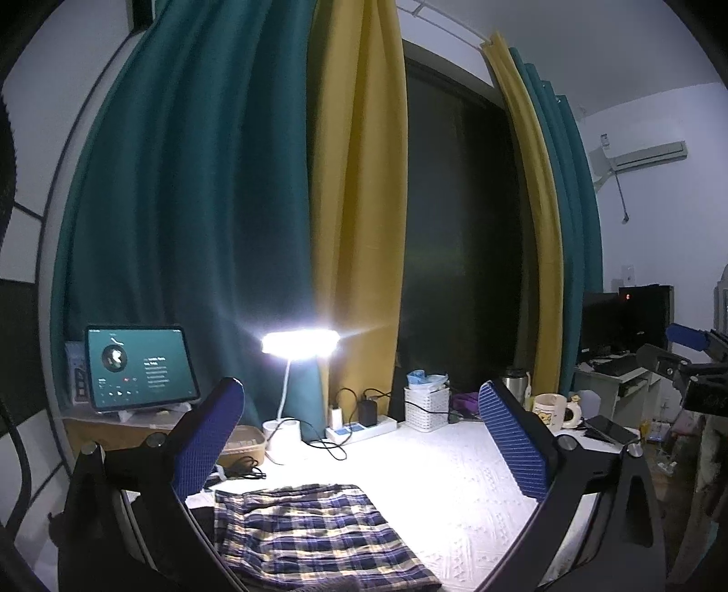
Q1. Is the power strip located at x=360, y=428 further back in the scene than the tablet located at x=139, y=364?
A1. Yes.

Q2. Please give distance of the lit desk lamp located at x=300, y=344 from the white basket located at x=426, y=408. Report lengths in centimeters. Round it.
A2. 39 cm.

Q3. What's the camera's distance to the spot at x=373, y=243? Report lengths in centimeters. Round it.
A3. 69 cm.

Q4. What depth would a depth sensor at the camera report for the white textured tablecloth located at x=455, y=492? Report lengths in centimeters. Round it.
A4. 41 cm.

